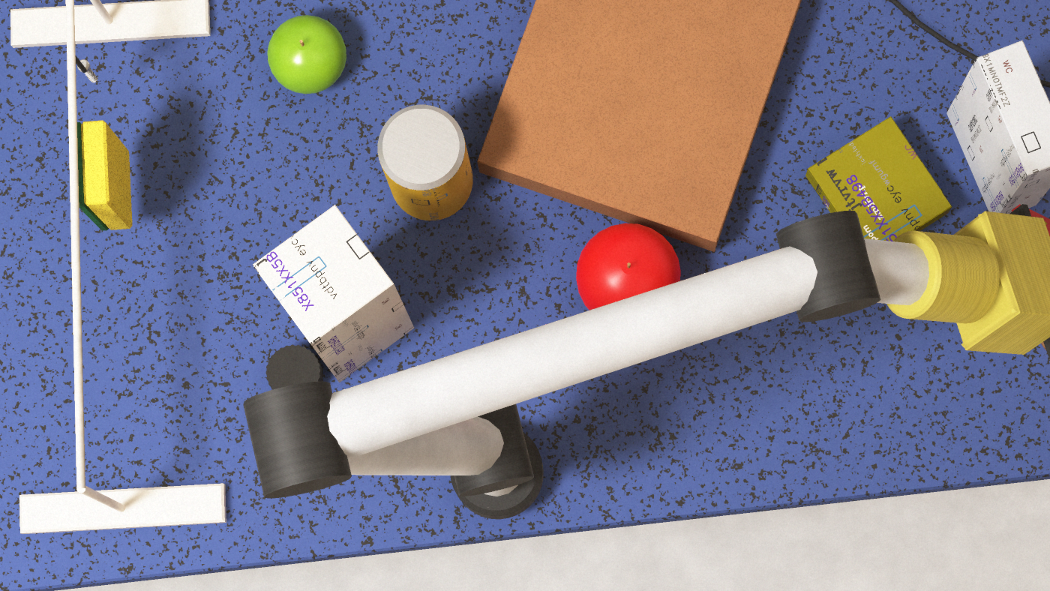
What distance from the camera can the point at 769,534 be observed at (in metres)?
2.69

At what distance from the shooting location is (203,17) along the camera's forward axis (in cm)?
205.3

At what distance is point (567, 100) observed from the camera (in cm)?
200.3

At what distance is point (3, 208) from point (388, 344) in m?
0.33

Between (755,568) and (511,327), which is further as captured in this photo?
(755,568)

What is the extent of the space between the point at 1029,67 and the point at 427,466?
1.787 feet

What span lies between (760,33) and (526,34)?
18.3 cm

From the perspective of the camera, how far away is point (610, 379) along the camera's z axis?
2004 millimetres

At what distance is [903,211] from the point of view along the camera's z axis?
1991mm

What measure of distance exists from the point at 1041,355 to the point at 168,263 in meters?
0.69

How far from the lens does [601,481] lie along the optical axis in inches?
78.37

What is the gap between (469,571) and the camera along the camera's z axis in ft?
8.85

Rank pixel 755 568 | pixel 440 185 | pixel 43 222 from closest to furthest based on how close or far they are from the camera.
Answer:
pixel 440 185, pixel 43 222, pixel 755 568

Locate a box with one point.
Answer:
[336,293]

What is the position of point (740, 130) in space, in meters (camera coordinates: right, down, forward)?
(0.168, -0.129, 1.994)

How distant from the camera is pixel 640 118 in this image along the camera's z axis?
1999 millimetres

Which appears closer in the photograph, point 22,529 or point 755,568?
point 22,529

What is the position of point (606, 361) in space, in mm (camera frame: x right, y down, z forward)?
(51, 41, 1598)
